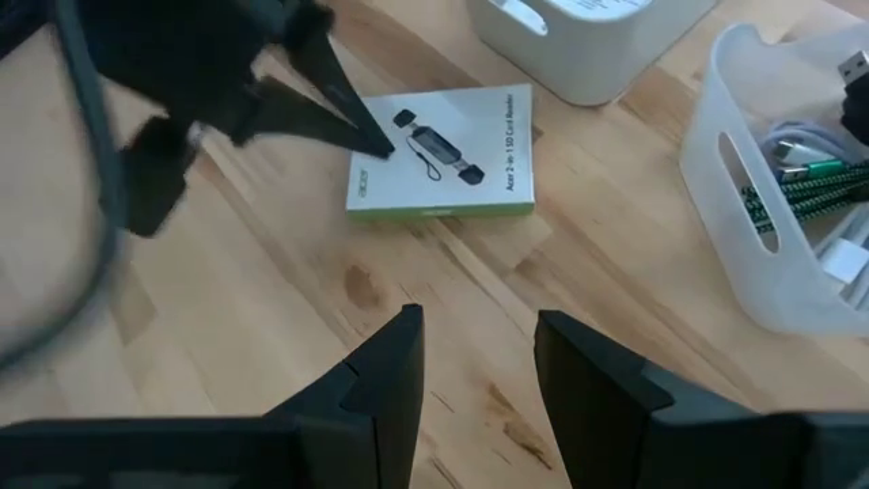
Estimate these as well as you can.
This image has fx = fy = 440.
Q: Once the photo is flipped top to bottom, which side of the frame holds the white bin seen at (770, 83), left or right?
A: right
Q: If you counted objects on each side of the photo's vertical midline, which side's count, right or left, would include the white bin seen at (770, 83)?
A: right
